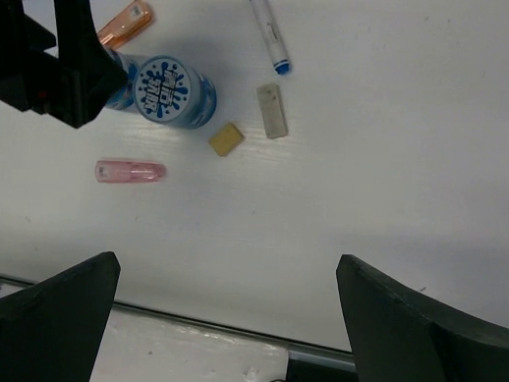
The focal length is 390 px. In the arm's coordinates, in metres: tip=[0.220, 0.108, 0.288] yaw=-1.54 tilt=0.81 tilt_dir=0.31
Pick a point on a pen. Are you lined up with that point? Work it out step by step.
Pen: at (258, 2)
Where the gripper would land if lowered vertically: (309, 205)
Gap right in the picture ≈ -0.053 m
Gap up in the picture ≈ 0.206 m
Picture right, in the arm's axes = (cos(yaw), sin(yaw)) = (cos(-1.54), sin(-1.54)) = (0.031, -1.000)
Picture up, in the arm's axes = (-sin(yaw), cos(yaw)) = (1.000, 0.031)
Move = gap right × picture right + gap up × picture up = -0.053 × (0.031, -1.000) + 0.206 × (1.000, 0.031) = (0.204, 0.059) m
New position = tip + move = (0.220, 0.108) + (0.204, 0.059) = (0.424, 0.167) m
Length of the move = √(0.204² + 0.059²) = 0.212 m
Lined up (within 0.02 m)? 0.212 ≥ 0.02, so no
